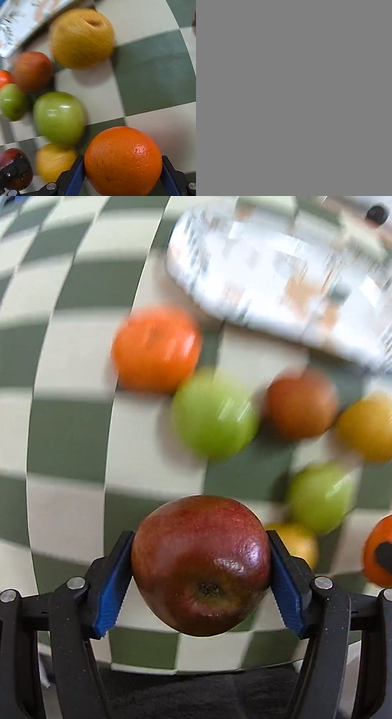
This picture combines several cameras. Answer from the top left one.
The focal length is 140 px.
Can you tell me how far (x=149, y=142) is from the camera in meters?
0.09

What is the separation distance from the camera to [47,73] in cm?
15.5

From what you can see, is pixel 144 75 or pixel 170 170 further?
pixel 144 75

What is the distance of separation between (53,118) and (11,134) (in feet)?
0.70

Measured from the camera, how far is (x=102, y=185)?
83 mm

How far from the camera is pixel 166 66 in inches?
4.73

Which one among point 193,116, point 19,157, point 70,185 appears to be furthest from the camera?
point 19,157

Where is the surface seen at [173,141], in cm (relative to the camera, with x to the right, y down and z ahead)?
(7.3, 4.1, 11.8)

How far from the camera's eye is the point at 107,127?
0.496ft

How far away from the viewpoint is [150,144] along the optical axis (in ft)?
0.29

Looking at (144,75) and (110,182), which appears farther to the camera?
(144,75)

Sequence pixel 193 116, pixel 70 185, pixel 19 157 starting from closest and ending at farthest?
pixel 70 185 → pixel 193 116 → pixel 19 157

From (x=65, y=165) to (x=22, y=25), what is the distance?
0.829 ft

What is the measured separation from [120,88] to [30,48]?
17.2 centimetres

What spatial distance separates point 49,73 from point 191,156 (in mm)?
179

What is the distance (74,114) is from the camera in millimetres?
126

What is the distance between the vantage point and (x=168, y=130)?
0.396 ft

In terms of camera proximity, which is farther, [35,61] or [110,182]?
[35,61]

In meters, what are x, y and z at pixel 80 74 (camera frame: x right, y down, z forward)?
(-0.020, -0.028, 0.164)

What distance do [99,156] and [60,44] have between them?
0.09 metres

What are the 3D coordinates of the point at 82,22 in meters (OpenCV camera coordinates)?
(-0.013, -0.055, 0.092)

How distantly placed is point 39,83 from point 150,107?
12.3 cm

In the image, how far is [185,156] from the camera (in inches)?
4.39
